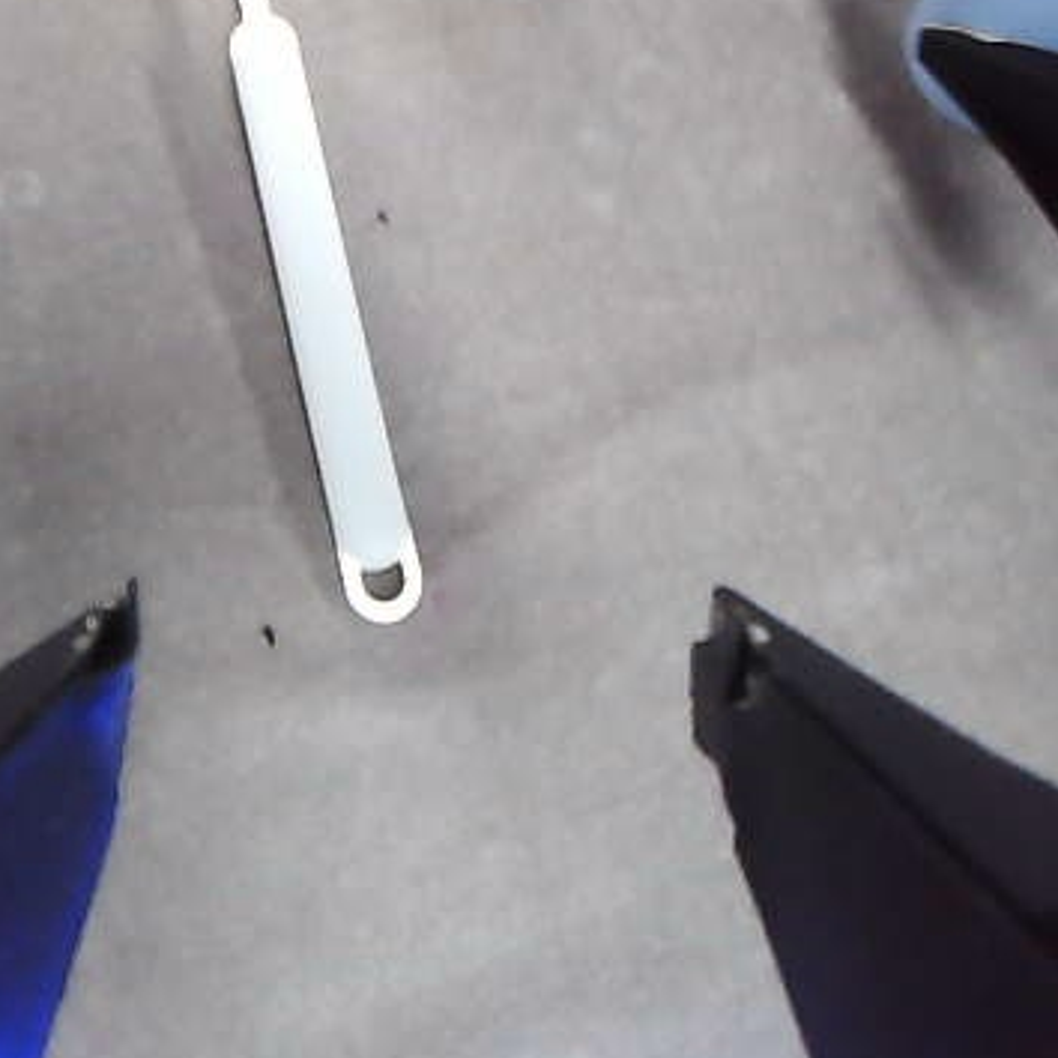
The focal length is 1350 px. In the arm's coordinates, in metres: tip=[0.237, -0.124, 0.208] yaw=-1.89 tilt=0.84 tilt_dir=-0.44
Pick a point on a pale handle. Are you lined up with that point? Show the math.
Pale handle: at (267, 64)
Going straight down, the gripper lands at: (304, 877)
Gap right in the image ~ -0.019 m
Gap up in the image ~ 0.202 m
Image right, in the arm's axes = (cos(yaw), sin(yaw)) = (cos(-1.89), sin(-1.89)) = (-0.314, -0.949)
Image up, in the arm's axes = (-sin(yaw), cos(yaw)) = (0.949, -0.314)
Move = gap right * image right + gap up * image up = -0.019 * (-0.314, -0.949) + 0.202 * (0.949, -0.314) = (0.198, -0.045) m
New position = tip + move = (0.237, -0.124) + (0.198, -0.045) = (0.435, -0.169) m
Distance to move = sqrt(0.198**2 + (-0.045)**2) = 0.203 m
Lined up (within 0.02 m)? 0.203 >= 0.02, so no
